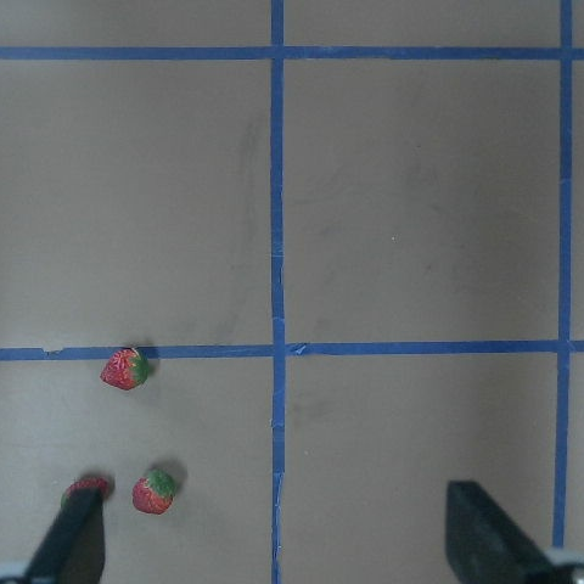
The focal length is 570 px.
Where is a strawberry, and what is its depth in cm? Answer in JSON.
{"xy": [127, 370], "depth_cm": 43.1}
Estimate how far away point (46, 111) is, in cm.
44.5
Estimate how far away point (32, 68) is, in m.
0.443
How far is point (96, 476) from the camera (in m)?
0.461
